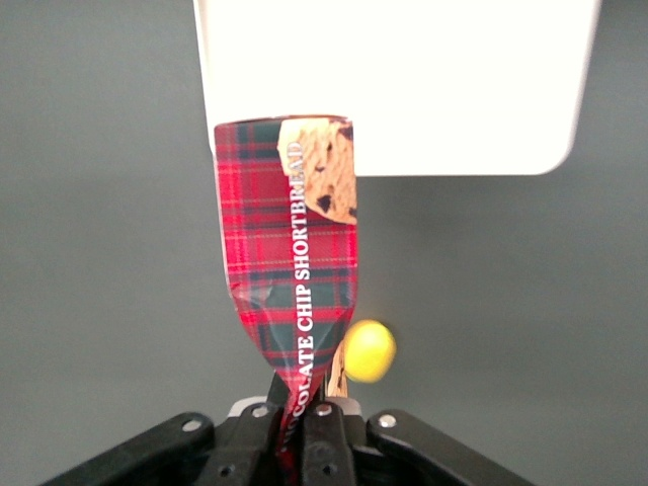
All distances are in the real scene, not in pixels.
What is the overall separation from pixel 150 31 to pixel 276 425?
0.445 meters

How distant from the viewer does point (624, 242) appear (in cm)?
46.4

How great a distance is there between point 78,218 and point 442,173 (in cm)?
44.2

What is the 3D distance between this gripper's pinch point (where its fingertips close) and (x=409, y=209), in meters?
0.332

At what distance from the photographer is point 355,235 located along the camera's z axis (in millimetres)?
112

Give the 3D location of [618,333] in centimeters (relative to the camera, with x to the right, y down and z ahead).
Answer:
(37.2, 10.9, 49.8)

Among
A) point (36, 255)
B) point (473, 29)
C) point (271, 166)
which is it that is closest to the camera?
point (271, 166)

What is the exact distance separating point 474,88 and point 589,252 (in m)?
0.244

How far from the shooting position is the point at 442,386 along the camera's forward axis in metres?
0.531

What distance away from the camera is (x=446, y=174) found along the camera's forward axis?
1.468ft

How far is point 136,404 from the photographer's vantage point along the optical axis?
56.0 cm

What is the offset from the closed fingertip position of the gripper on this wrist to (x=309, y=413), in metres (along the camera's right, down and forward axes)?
(0.007, -0.004, -0.049)

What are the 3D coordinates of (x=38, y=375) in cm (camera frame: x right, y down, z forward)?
(-40.7, 17.9, 55.1)

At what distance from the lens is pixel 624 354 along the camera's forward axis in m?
0.506

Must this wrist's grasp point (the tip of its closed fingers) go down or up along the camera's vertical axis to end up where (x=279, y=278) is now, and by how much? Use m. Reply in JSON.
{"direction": "up", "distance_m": 0.044}

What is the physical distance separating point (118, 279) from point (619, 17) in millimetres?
631

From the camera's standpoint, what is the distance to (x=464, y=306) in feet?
1.627

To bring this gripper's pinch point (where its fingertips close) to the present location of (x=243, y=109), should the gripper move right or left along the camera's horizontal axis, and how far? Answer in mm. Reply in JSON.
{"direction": "left", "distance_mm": 77}

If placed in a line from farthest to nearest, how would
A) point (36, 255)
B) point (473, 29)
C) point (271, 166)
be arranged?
1. point (36, 255)
2. point (473, 29)
3. point (271, 166)

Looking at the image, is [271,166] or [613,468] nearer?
[271,166]

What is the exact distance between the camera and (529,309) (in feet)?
1.621

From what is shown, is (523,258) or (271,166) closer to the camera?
(271,166)

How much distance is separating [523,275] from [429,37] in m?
0.296

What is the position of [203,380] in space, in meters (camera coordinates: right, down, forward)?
(-0.171, 0.182, 0.541)

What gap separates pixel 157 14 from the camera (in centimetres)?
40.8

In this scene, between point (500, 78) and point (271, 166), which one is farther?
point (500, 78)

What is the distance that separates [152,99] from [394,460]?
450 millimetres
